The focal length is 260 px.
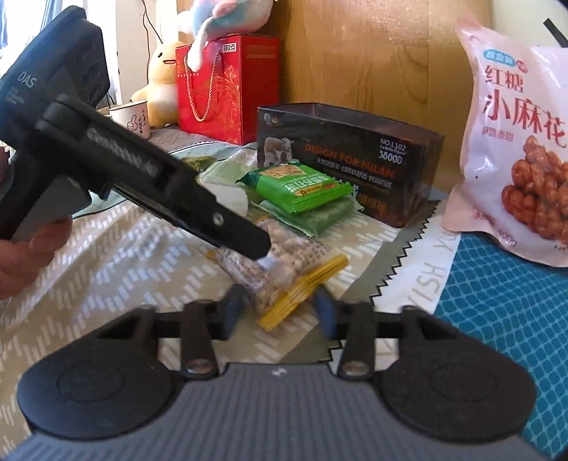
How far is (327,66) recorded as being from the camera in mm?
381

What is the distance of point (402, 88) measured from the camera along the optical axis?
32.2 cm

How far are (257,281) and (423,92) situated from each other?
1.159ft

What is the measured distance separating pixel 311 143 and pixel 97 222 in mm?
237

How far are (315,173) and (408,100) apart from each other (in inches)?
9.32

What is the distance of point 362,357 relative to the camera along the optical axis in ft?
0.198

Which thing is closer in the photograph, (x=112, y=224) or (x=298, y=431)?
(x=298, y=431)

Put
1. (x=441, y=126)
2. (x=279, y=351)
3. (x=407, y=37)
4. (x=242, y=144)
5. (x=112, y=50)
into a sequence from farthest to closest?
(x=112, y=50) → (x=242, y=144) → (x=441, y=126) → (x=407, y=37) → (x=279, y=351)

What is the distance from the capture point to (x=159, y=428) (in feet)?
0.116

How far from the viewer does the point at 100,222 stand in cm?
23.8

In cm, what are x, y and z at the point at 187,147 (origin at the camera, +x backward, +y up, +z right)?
(-40.5, 13.5, -15.1)

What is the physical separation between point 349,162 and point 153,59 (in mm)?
540

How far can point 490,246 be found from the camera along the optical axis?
7.56 inches

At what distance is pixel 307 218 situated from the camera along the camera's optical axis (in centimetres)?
20.5

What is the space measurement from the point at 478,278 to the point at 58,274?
1.166 feet

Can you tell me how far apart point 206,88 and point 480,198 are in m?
0.470

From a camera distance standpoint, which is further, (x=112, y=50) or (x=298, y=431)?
(x=112, y=50)

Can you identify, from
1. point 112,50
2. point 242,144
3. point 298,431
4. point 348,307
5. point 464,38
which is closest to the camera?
point 298,431

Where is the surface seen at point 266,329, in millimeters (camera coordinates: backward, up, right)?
(-135, -54, -6)

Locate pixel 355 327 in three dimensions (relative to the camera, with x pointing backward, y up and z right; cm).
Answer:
(-7.7, -3.1, 2.4)

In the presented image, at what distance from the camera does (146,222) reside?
23.6 cm

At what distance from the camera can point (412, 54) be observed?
0.279m

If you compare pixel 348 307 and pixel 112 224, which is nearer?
pixel 348 307
